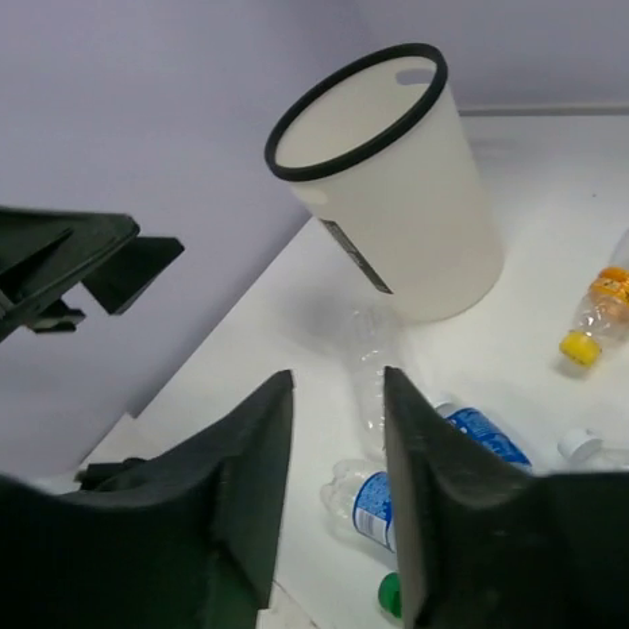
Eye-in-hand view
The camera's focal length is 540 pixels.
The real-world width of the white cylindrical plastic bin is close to 16 cm.
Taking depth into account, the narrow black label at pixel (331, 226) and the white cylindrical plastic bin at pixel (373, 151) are 11 cm apart.
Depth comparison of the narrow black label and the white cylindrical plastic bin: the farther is the narrow black label.
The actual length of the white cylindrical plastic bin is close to 29 cm.
